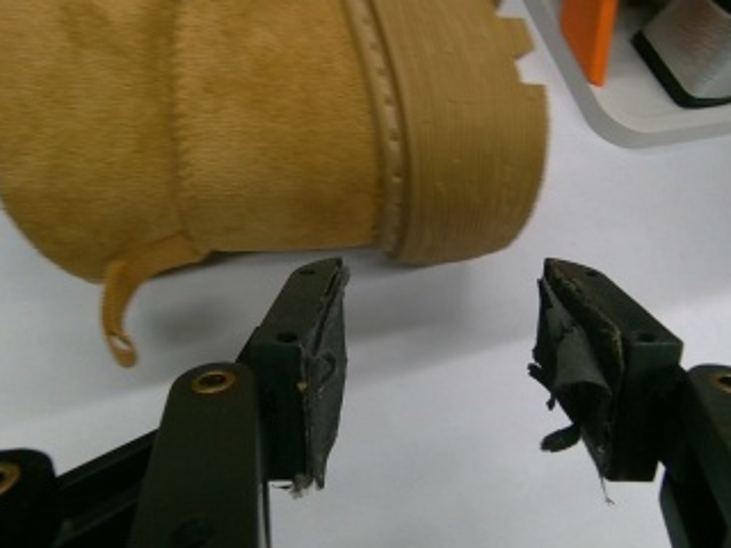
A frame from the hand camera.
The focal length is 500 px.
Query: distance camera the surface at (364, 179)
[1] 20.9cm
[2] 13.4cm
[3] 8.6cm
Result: [2]
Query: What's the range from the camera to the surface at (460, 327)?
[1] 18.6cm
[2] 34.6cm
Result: [1]
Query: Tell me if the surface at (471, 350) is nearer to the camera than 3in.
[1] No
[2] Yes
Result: [1]
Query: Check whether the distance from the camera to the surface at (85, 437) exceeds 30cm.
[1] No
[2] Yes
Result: [1]
